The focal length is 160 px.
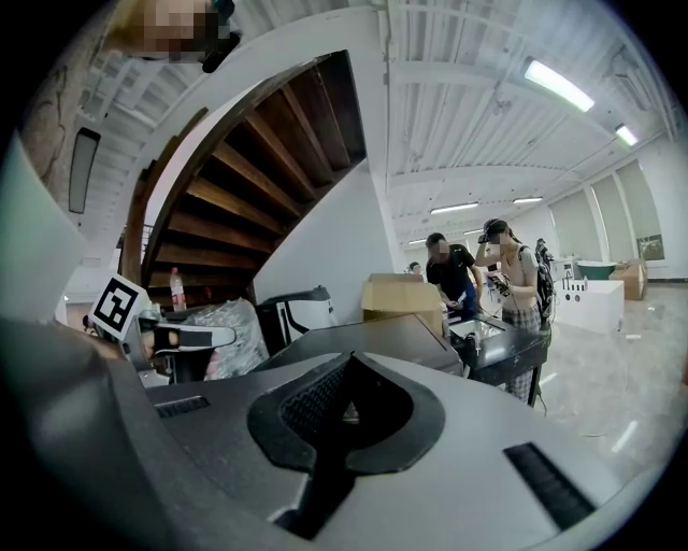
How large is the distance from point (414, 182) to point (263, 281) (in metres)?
2.57

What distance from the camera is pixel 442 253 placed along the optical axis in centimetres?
130.6

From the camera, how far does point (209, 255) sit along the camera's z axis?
1.17 m

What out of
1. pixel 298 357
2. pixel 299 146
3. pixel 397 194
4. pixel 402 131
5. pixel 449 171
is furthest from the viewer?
pixel 397 194

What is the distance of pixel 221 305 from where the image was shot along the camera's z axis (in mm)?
643

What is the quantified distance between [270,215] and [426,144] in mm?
2045

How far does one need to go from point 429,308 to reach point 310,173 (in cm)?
160.1

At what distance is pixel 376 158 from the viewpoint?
60.27 inches

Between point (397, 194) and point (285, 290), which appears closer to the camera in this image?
point (285, 290)

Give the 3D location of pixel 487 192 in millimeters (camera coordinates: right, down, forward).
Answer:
(3084, -1905, 2823)

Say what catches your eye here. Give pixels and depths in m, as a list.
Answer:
- wooden staircase (269, 161): 1.001 m

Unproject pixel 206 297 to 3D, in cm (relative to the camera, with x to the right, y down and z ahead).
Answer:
(-139.1, 21.0, 124.6)

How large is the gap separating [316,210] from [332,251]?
51.7cm

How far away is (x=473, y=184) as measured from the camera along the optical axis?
8.404 ft

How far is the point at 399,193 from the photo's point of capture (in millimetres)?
2790

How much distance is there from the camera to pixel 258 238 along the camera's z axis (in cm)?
158.4

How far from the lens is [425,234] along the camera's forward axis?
15.098 ft

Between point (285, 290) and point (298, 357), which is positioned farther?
point (285, 290)
